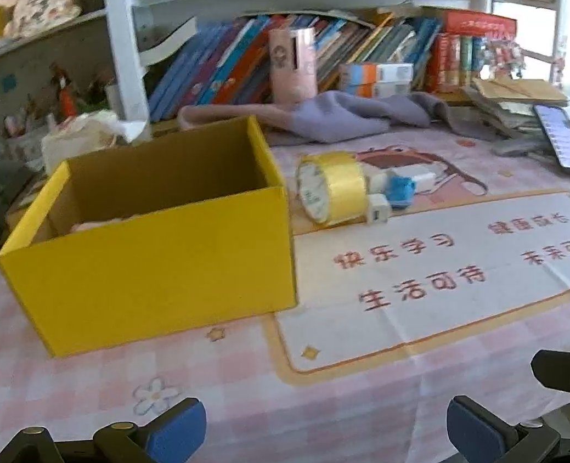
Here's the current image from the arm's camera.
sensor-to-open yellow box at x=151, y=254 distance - 29.8cm
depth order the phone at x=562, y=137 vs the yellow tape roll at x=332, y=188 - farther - The phone
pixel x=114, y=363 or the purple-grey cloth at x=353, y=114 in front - Pixel x=114, y=363
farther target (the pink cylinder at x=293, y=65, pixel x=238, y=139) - The pink cylinder at x=293, y=65
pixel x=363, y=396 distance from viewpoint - 27.9cm
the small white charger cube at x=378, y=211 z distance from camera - 45.8cm
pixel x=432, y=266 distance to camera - 39.2cm
